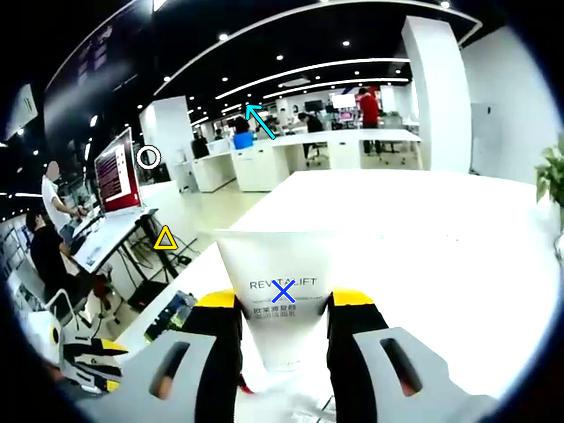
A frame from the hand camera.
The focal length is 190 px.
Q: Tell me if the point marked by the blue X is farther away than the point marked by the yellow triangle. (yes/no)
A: No
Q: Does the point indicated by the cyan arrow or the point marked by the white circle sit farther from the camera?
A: It's the point indicated by the cyan arrow.
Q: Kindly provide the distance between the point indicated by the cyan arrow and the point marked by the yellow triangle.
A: About 5.21m.
